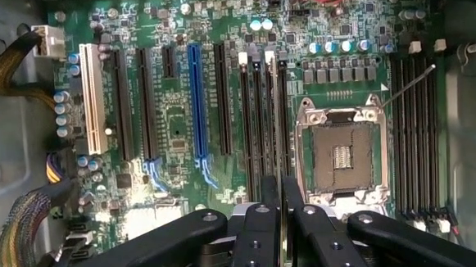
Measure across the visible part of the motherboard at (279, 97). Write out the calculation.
Physical size ≈ 32.2 cm
Opposite edges: (57, 122), (444, 80)
Apparent size = sqrt((444 - 57)^2 + (122 - 80)^2) = 389 px
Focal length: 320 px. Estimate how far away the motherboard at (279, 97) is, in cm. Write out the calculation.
Depth = focal length * physical size / apparent size = 320 * 32.2 / 389 = 26.5 cm
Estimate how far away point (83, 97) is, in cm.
26.3
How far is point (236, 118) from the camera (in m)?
0.27
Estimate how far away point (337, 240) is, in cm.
8.7
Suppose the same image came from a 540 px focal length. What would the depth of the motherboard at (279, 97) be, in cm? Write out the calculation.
Depth = focal length * physical size / apparent size = 540 * 32.2 / 389 = 44.7 cm
